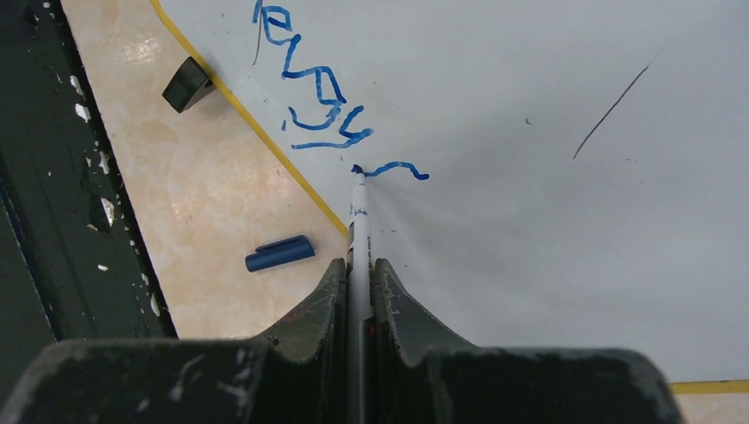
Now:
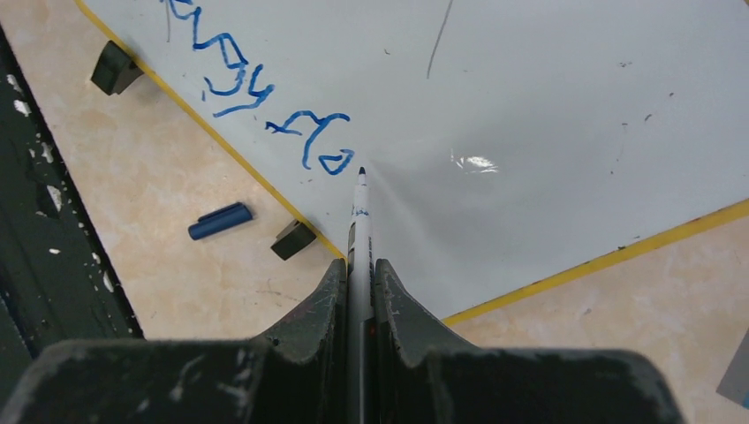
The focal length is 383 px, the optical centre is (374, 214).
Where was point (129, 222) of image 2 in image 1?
[182, 244]
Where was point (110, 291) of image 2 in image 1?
[157, 314]
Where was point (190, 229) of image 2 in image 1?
[247, 259]
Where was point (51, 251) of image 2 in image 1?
[99, 267]
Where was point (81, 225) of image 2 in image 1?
[132, 243]
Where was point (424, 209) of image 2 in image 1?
[526, 286]
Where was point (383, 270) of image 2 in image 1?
on the gripper
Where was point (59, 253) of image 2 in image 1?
[107, 271]
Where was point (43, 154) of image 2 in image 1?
[100, 163]
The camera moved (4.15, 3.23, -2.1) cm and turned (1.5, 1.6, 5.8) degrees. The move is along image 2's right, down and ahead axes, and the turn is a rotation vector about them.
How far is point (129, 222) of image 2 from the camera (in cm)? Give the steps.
Same point in image 1: (182, 244)
Lens distortion: small
Without the rotation = (182, 244) rotated by (-1.5, -1.6, -5.8) degrees = (172, 275)
Parallax in y = 275 - 222 = 53 px
Pixels from centre = 275 - 214 = 61 px
Depth = (focal length * move down - pixels from centre * move ahead) / parallax = (383 * 3.23 - 61 * (-2.1)) / 53 = (1237.09 - (-128.1)) / 53 = 1365.19 / 53 = 25.8 cm
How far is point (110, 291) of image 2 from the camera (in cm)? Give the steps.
Same point in image 1: (157, 314)
Lens distortion: small
Without the rotation = (157, 314) rotated by (-1.5, -1.6, -5.8) degrees = (153, 349)
Parallax in y = 349 - 291 = 58 px
Pixels from centre = 349 - 214 = 135 px
Depth = (focal length * move down - pixels from centre * move ahead) / parallax = (383 * 3.23 - 135 * (-2.1)) / 58 = (1237.09 - (-283.5)) / 58 = 1520.59 / 58 = 26.2 cm
